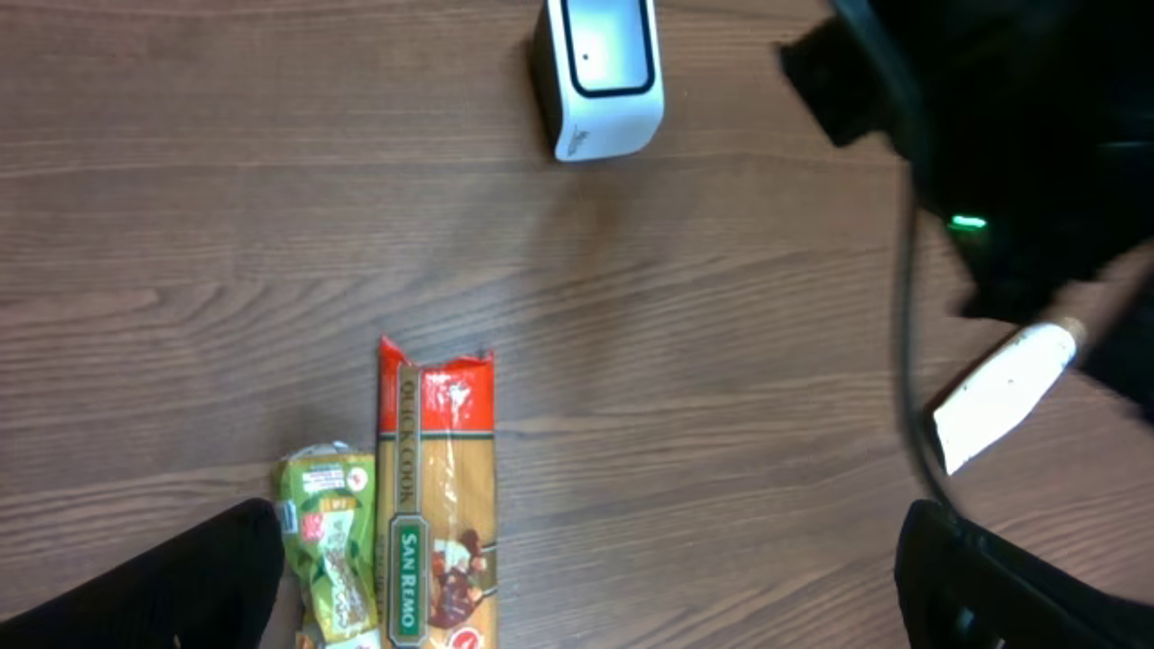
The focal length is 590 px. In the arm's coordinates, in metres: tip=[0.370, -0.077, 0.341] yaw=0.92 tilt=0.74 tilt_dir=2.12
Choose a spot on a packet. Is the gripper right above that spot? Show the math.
Packet: at (435, 440)
Where the gripper would land: (428, 478)
Offset right in the picture ≈ 0.003 m
Offset up in the picture ≈ 0.025 m
Picture right, in the arm's axes = (cos(yaw), sin(yaw)) = (cos(0.92), sin(0.92)) = (0.606, 0.796)
Picture up, in the arm's axes = (-sin(yaw), cos(yaw)) = (-0.796, 0.606)
Move = offset right × picture right + offset up × picture up = 0.003 × (0.606, 0.796) + 0.025 × (-0.796, 0.606) = (-0.018, 0.018) m
Target = tip + move = (0.370, -0.077) + (-0.018, 0.018) = (0.352, -0.059) m
Length of the move = √((-0.018)² + 0.018²) = 0.025 m
Lined up (within 0.02 m)? 0.025 ≥ 0.02, so no
